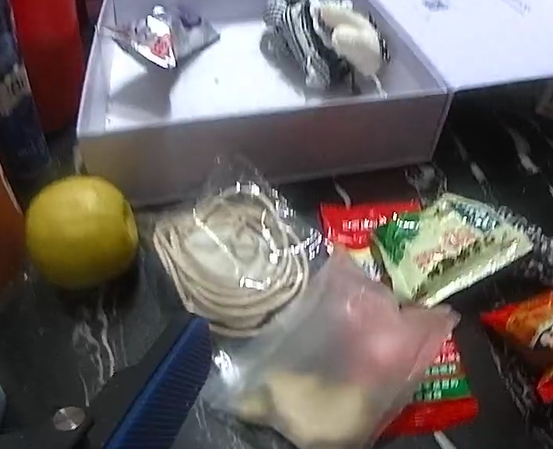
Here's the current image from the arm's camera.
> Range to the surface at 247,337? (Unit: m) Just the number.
0.225
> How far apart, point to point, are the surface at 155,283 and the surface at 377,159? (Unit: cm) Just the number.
15.8
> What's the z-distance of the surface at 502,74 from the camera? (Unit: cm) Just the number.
27.7
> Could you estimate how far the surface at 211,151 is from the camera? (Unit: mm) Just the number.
263
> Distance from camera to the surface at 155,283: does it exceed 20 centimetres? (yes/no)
yes
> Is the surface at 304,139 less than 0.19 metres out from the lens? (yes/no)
no
